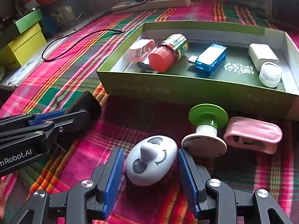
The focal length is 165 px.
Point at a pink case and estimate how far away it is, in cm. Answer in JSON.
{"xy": [253, 134], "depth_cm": 10.4}
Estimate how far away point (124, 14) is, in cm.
45.5
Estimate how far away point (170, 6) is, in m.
0.413
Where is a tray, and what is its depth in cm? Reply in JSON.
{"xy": [204, 94], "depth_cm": 14.2}
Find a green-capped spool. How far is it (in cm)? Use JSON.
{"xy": [206, 129], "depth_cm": 11.4}
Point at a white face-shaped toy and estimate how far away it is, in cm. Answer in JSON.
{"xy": [151, 162], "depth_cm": 10.7}
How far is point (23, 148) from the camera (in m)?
0.083
